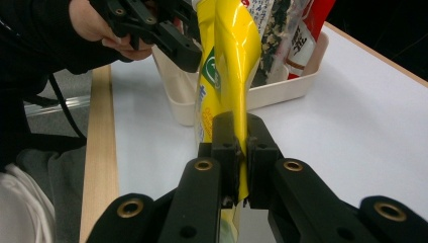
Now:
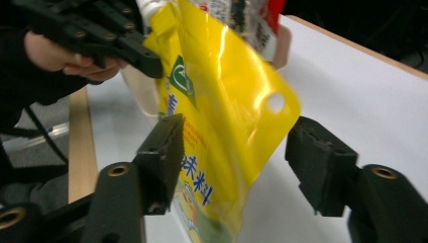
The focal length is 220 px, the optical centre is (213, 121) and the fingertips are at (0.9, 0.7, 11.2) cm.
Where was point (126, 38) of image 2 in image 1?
[167, 25]
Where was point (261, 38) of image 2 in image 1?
[297, 41]
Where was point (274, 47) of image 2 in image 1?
[310, 51]
